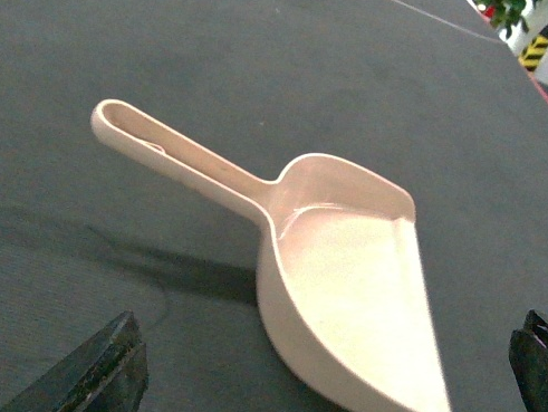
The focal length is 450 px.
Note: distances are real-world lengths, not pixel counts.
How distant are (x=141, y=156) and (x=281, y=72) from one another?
1.458 feet

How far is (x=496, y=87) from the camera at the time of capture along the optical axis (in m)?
0.956

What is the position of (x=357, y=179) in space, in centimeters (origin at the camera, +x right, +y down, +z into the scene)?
(8.3, -2.6, 44.1)

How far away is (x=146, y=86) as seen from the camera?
0.514 meters

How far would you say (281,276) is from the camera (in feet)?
0.908

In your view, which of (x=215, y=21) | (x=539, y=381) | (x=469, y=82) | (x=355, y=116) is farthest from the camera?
(x=469, y=82)

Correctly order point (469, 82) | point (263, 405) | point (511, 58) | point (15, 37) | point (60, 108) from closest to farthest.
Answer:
point (263, 405)
point (60, 108)
point (15, 37)
point (469, 82)
point (511, 58)

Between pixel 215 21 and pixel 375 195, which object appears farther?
pixel 215 21

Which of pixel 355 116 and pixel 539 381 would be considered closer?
pixel 539 381

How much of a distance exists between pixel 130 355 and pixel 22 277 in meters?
0.243

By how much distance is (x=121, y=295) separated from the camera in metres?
0.306

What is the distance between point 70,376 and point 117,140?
0.206 metres

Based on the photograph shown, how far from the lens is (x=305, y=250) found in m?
0.391

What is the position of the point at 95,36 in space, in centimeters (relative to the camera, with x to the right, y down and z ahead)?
(-21.8, -20.9, 56.3)

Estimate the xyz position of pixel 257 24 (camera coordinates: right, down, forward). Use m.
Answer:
(-0.029, -0.321, 0.798)

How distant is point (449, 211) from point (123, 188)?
0.365 m

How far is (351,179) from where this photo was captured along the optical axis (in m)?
0.438

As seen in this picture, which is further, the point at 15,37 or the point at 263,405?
the point at 15,37

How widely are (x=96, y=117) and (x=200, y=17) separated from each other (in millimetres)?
533

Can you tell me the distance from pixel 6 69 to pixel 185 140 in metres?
0.269

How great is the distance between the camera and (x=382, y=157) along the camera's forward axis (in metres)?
0.573

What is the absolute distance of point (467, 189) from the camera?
584 mm

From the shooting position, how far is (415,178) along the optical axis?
561 mm
